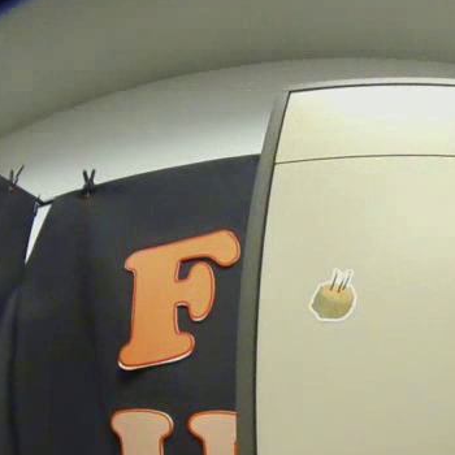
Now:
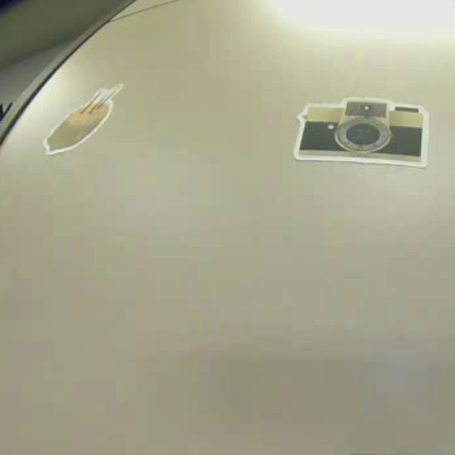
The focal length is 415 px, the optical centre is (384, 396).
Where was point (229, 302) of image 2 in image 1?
[452, 418]
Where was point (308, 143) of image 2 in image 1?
out of view
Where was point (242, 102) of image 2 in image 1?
[438, 309]
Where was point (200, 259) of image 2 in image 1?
[436, 398]
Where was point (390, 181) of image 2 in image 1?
out of view
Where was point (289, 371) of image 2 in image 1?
out of view
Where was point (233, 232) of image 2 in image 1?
[450, 386]
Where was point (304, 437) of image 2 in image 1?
out of view
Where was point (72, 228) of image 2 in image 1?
[354, 374]
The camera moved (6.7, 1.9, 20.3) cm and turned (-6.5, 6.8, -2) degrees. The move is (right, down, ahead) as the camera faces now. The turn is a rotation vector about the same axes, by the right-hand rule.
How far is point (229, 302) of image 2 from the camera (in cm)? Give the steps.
Same point in image 1: (452, 418)
Lens distortion: too large to triangulate
Depth ≈ 13.1 cm
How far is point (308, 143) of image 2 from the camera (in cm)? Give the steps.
Same point in image 1: out of view, so can't triangulate
Depth ≈ 12.6 cm
